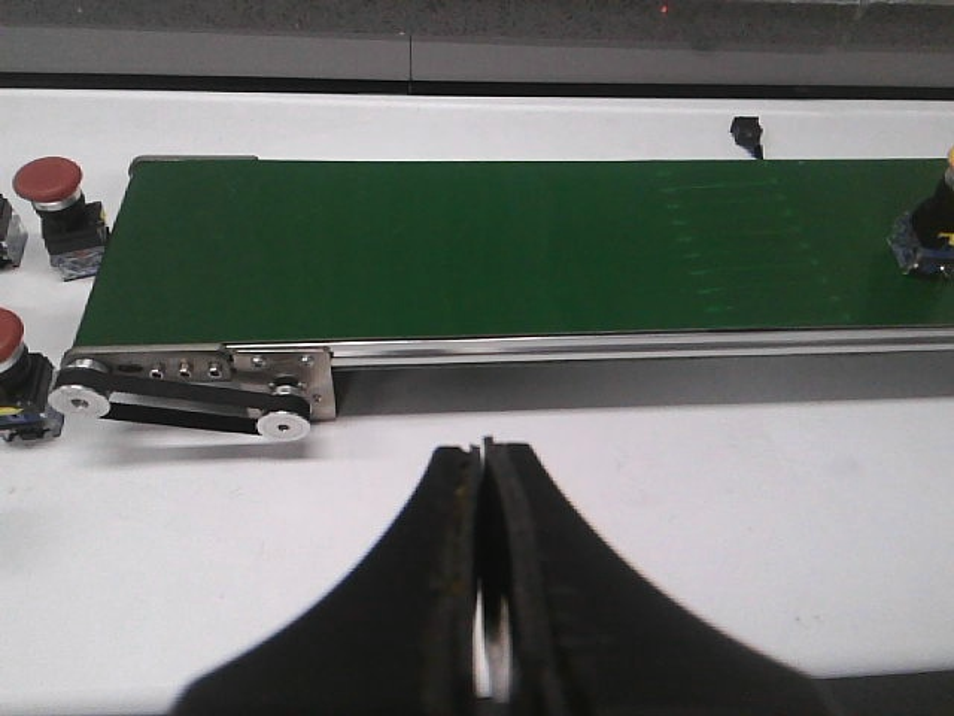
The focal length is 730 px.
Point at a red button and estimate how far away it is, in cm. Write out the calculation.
Location: (48, 179)
Edge pixels: (14, 179), (79, 179)
Size in pixels = 79 - 14 = 65 px
Real size ≈ 3.7 cm
Distance from the camera = focal length * real size / size in pixels = 730 * 3.7 / 65 = 41.6 cm
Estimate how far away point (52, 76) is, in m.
0.627
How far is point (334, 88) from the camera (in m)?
0.647
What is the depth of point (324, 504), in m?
0.397
